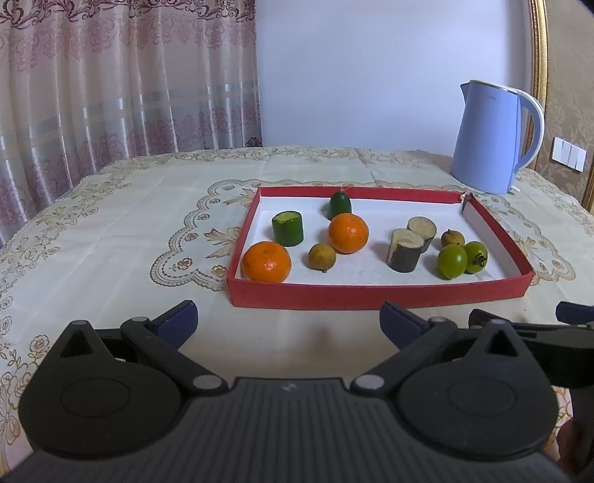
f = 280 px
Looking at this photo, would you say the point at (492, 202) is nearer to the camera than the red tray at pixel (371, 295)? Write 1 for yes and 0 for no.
0
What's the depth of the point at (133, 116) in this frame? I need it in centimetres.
78.7
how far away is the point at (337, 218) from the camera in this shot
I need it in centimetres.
28.6
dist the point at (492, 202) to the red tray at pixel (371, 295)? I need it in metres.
0.390
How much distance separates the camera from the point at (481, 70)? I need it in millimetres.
730
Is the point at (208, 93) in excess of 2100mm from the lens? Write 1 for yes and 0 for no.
0
